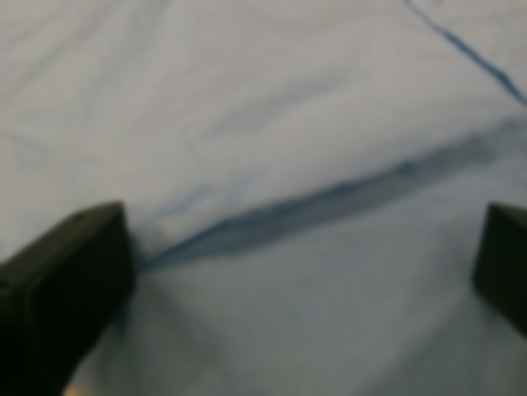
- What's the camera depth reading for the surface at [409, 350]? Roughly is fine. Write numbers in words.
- eight centimetres
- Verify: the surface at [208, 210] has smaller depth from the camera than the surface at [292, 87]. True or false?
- true
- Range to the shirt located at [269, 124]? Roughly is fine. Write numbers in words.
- twelve centimetres
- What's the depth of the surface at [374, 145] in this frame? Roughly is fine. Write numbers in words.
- eleven centimetres
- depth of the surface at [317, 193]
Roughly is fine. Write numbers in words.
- ten centimetres
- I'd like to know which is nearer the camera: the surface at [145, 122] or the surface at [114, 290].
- the surface at [114, 290]
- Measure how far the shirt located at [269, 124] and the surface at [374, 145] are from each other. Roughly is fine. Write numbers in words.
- three centimetres
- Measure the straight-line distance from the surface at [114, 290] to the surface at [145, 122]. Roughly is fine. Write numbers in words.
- six centimetres
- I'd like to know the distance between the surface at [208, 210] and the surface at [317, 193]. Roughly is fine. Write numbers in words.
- three centimetres
